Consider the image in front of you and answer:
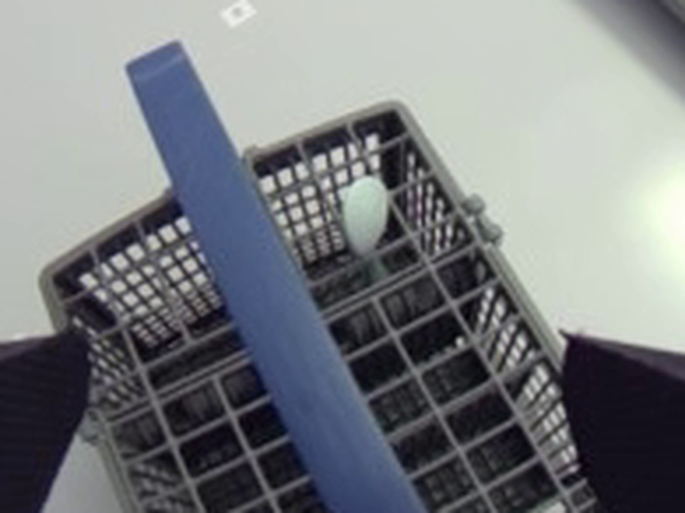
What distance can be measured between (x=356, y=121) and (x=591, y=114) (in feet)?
0.616

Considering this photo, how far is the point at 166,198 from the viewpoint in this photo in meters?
0.276

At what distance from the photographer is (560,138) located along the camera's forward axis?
411 millimetres

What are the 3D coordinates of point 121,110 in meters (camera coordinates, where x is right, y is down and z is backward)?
(-0.128, -0.082, -0.441)

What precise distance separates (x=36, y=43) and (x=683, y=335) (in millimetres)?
412

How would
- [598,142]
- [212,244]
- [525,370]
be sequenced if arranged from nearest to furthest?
[212,244], [525,370], [598,142]

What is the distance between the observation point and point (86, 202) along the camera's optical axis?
0.421 meters

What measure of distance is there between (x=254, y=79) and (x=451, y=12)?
0.122 m

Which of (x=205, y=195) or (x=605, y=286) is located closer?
(x=205, y=195)

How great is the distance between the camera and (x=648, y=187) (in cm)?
39.6

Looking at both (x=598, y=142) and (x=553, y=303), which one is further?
(x=598, y=142)

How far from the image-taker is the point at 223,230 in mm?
169

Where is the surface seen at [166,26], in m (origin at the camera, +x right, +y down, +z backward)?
(-0.107, -0.138, -0.460)

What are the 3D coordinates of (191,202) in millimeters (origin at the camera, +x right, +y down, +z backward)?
(-33, -12, -173)

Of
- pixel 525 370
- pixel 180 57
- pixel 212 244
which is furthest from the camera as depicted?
pixel 525 370

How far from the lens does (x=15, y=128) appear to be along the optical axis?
1.452ft

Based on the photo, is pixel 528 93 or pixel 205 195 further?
pixel 528 93

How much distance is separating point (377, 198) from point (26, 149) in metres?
0.273

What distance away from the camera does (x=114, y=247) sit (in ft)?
0.909

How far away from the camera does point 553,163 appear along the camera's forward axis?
1.334ft

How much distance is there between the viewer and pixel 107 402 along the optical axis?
262 millimetres

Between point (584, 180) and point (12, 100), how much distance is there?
1.103 ft
